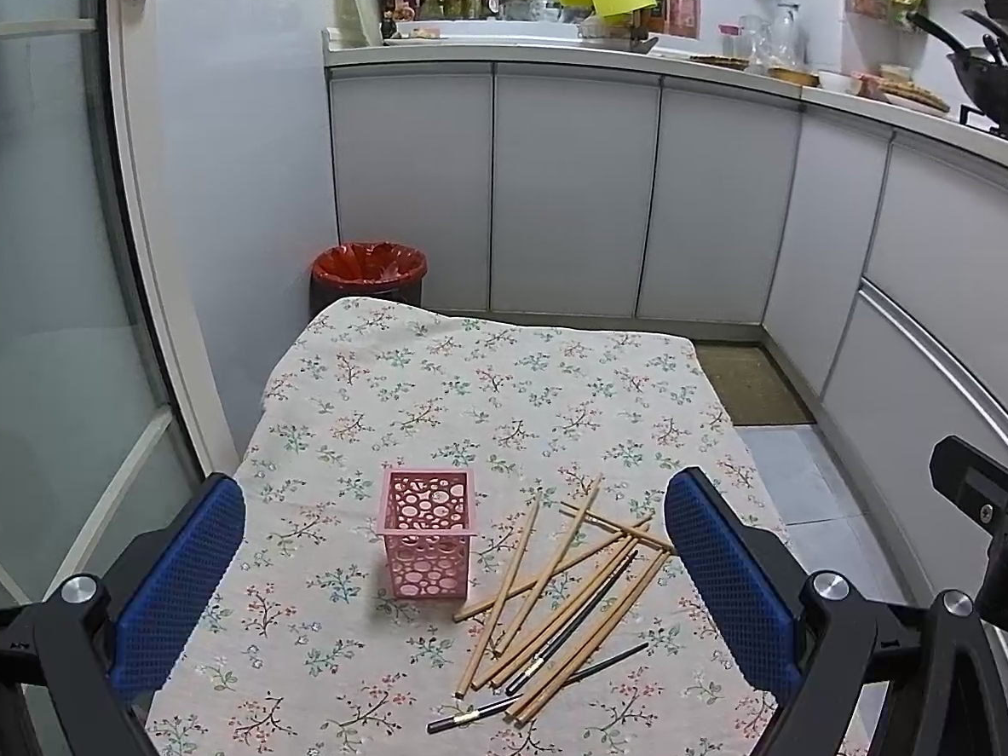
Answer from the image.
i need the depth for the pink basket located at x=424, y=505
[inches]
Depth: 18.1in.
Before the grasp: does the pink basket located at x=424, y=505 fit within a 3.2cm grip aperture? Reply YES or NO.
NO.
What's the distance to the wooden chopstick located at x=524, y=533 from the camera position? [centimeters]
49.6cm from the camera.
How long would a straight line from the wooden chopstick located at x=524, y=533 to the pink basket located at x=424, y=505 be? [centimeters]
About 11.2cm apart.
